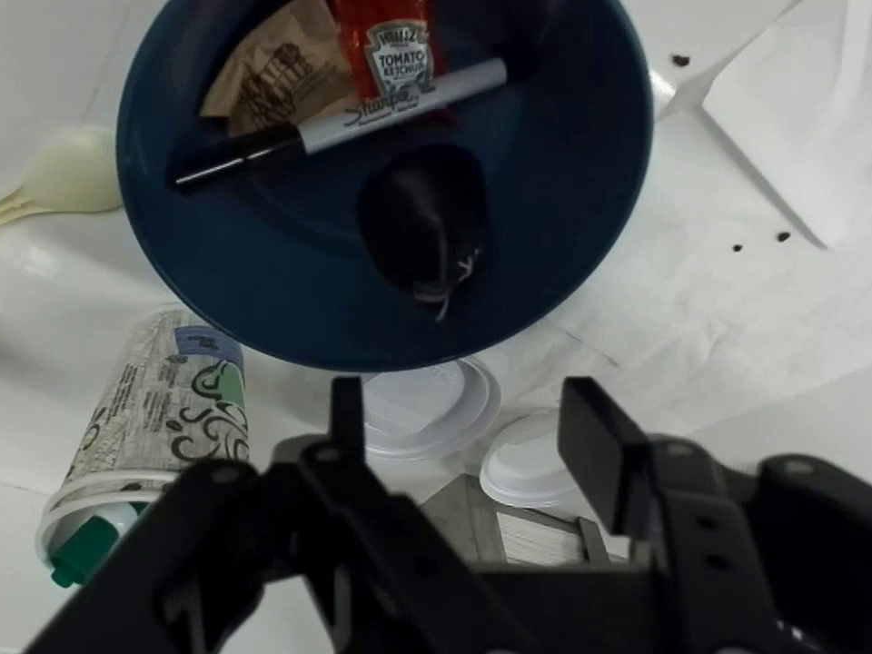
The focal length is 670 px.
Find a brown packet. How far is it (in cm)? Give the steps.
Position in the image: (282, 83)
Endpoints: (212, 83), (342, 49)
Apparent size = sqrt((342 - 212)**2 + (83 - 49)**2) = 134 px
Physical size ~ 5.0 cm
Distance from the camera = focal length * physical size / apparent size = 670 * 5.0 / 134 = 25.0 cm
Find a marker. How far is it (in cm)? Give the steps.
Position in the image: (282, 142)
Endpoints: (169, 180), (506, 68)
Apparent size = sqrt((506 - 169)**2 + (180 - 68)**2) = 355 px
Physical size ~ 13.1 cm
Distance from the camera = focal length * physical size / apparent size = 670 * 13.1 / 355 = 24.7 cm
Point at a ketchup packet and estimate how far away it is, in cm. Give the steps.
Position in the image: (387, 28)
Endpoints: (346, 51), (429, 34)
Apparent size = sqrt((429 - 346)**2 + (51 - 34)**2) = 85 px
Physical size ~ 3.1 cm
Distance from the camera = focal length * physical size / apparent size = 670 * 3.1 / 85 = 24.4 cm
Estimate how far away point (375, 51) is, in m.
0.245
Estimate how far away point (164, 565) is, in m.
0.094
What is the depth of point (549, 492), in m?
0.458
